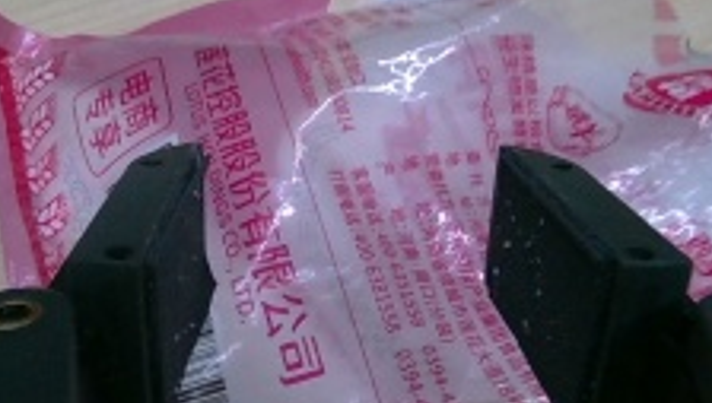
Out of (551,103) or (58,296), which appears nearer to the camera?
(58,296)

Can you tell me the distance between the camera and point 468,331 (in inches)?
4.99

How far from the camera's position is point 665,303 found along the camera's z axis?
7.8 cm

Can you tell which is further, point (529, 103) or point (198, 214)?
point (529, 103)

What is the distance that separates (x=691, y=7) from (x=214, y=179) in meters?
0.19

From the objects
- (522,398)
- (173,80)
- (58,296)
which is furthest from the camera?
(173,80)

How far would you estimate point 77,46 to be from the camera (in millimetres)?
171

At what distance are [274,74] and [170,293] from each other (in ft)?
0.24

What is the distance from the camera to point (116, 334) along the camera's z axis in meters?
0.07

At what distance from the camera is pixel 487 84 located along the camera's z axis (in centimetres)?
15.6

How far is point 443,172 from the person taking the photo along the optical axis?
14.2 centimetres

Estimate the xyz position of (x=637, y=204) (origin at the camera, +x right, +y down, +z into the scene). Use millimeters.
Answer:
(58, 1, 149)

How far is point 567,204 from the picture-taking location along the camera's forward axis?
0.09 metres

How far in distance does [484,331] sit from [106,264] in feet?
0.25

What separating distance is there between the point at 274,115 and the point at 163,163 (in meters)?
0.04

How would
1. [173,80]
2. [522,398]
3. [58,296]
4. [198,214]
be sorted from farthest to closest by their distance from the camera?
1. [173,80]
2. [522,398]
3. [198,214]
4. [58,296]

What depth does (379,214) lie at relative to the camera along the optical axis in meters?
0.14

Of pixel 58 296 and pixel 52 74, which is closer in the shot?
pixel 58 296

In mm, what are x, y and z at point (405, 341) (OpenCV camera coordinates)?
(9, 25, 125)

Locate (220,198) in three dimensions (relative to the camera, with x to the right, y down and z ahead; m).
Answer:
(-0.027, -0.001, 0.134)

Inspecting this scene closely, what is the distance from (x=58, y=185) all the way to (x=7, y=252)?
1.8 cm

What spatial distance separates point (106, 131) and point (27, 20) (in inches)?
3.39

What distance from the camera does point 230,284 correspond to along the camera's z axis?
126 millimetres
